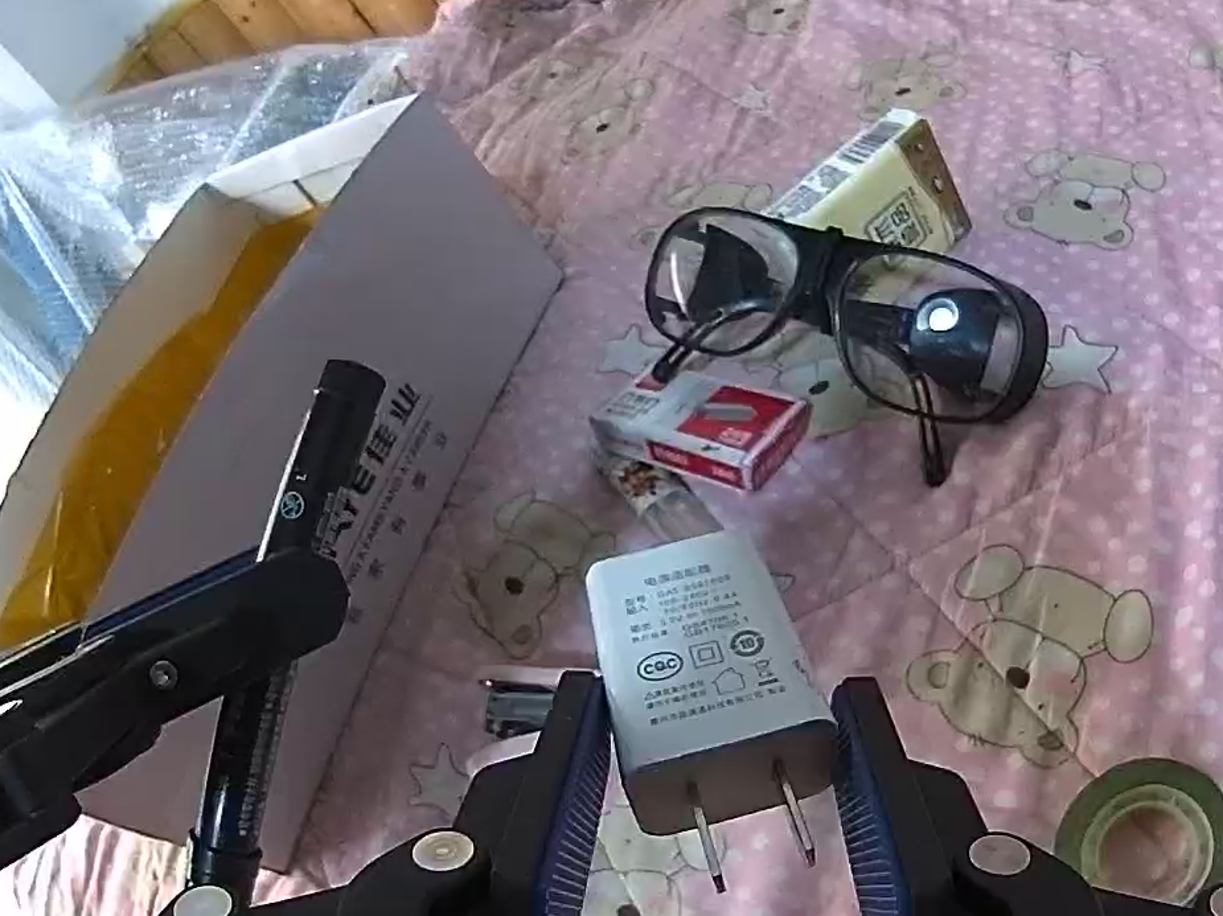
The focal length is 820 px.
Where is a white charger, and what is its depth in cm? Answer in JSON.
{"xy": [725, 728], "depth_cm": 10.6}
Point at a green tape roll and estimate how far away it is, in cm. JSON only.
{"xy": [1181, 795], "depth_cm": 16.4}
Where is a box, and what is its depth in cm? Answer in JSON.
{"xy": [887, 185], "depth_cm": 26.7}
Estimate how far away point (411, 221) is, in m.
0.304
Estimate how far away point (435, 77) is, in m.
0.551
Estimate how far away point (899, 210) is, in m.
0.274
